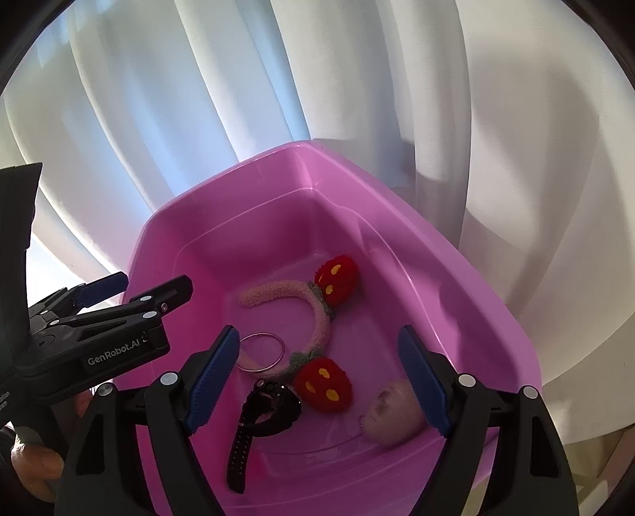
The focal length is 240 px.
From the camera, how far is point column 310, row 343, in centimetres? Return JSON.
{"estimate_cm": 27.6}
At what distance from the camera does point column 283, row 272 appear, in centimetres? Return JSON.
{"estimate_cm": 38.7}
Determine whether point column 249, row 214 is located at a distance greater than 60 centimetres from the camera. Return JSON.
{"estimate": false}
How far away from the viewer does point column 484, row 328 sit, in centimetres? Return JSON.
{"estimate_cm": 9.9}
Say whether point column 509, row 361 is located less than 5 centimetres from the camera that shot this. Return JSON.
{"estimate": false}
